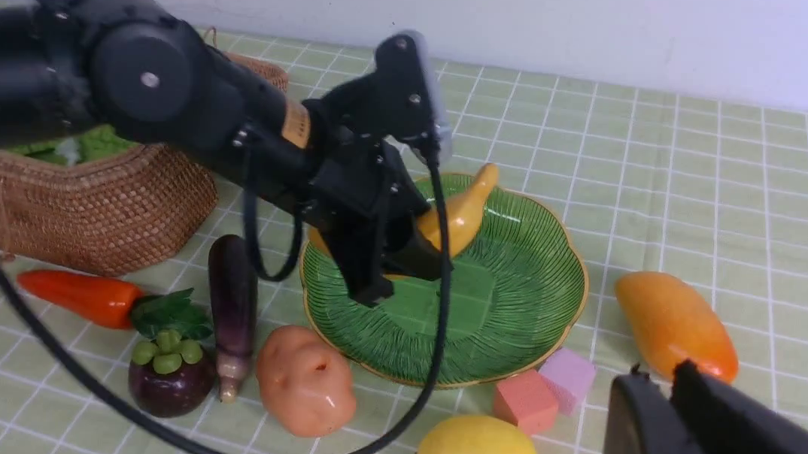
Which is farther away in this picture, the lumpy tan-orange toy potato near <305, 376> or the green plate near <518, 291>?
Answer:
The green plate lies farther out.
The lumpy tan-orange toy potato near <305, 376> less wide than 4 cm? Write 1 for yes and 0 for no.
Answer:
0
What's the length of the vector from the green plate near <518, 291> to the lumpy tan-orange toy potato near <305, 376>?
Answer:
I'd say 22.4 cm.
